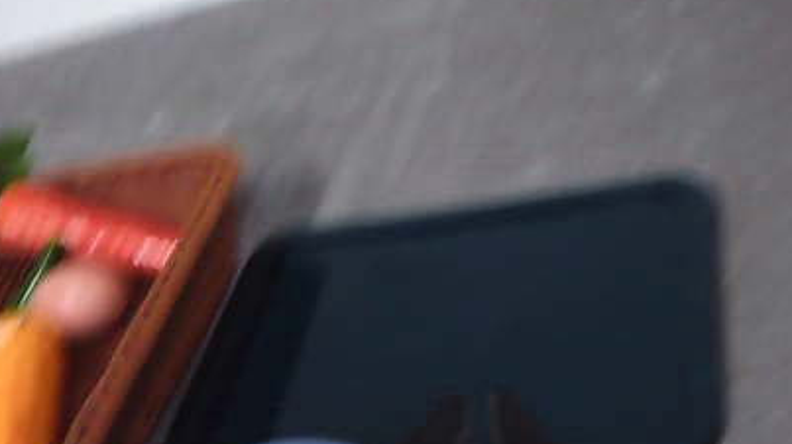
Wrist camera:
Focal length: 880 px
<question>How far left or right should I steer the arm to line up with the black tray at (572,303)? No need to be exact.</question>
<answer>Right: 45 mm</answer>
<question>What is the forward (approach-axis) distance from the jaw tips to the black tray? No need to be exact.</question>
<answer>258 mm</answer>
